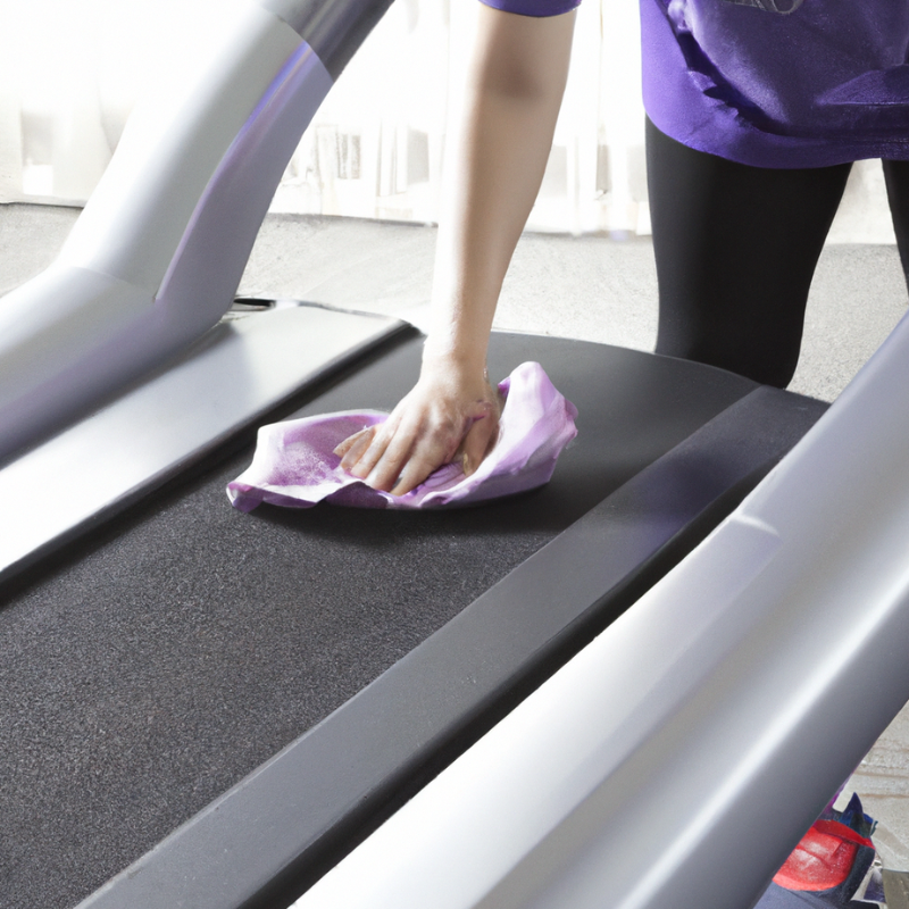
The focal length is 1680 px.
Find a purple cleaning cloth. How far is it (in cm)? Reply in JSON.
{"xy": [319, 472], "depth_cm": 139.0}
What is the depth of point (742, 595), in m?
1.070
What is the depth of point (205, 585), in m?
1.307
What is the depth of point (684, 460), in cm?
143.2
